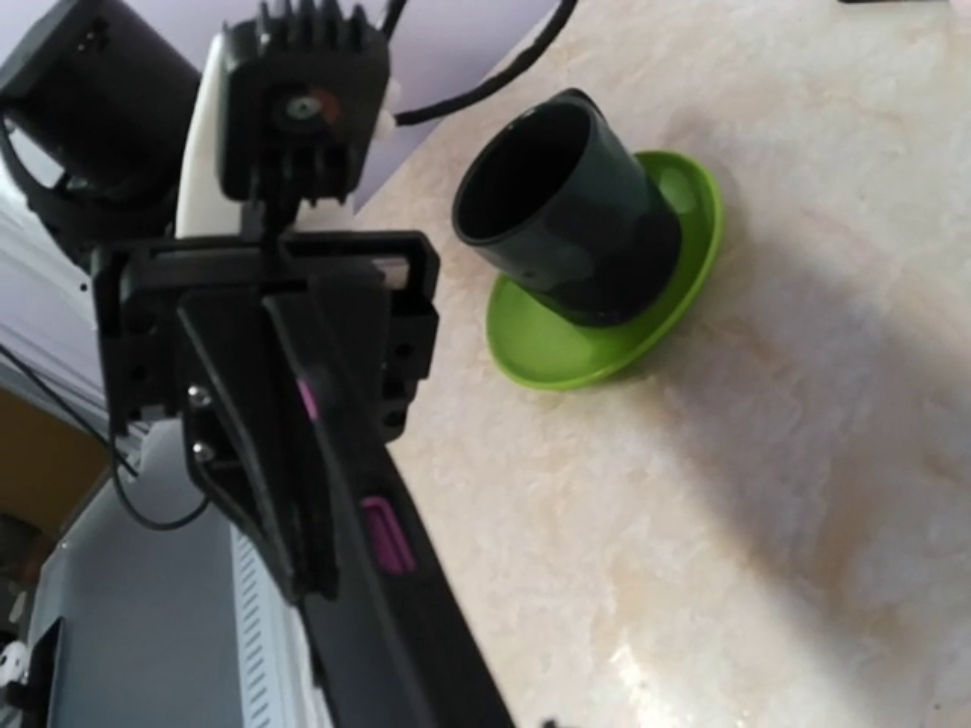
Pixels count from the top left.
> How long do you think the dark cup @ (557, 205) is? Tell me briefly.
11.7 centimeters end to end.
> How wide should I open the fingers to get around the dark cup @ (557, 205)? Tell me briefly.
My estimate is 8.1 centimeters.
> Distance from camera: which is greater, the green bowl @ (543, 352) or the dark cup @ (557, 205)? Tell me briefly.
That's the green bowl.
